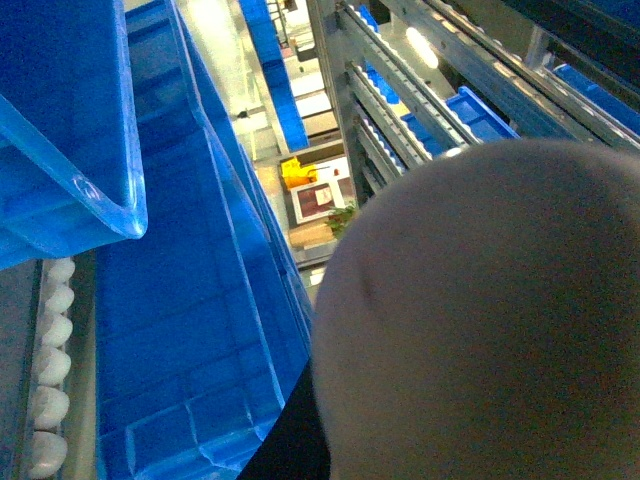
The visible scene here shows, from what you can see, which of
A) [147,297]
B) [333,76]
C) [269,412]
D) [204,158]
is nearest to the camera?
[269,412]

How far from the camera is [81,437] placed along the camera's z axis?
353 millimetres

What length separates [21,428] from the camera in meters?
0.290

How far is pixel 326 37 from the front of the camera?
3.388ft

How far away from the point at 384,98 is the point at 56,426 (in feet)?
3.139

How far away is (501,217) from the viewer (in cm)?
7.0

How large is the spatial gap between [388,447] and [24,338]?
36.1 cm

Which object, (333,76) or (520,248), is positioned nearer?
(520,248)

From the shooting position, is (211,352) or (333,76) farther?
(333,76)

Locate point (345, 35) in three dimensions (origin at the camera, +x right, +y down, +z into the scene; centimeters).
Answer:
(4.3, -55.9, 103.1)

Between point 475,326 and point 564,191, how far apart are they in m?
0.029

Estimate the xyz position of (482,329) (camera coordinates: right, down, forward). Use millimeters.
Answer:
(25, 13, 66)

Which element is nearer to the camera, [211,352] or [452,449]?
[452,449]

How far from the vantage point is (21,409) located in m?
0.294

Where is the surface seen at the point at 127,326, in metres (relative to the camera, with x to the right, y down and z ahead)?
(-0.198, 0.076, 0.389)

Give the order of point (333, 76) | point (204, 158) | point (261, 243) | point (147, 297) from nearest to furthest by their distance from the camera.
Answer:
point (147, 297) → point (204, 158) → point (261, 243) → point (333, 76)

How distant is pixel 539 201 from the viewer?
69 mm

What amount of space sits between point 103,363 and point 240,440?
5.99 inches

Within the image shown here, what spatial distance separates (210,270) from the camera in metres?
0.414

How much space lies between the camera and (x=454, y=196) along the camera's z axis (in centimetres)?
7.4

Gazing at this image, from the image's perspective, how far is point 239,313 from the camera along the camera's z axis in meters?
0.379

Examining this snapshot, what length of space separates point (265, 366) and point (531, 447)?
0.304 meters

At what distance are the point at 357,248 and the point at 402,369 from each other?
0.025 metres
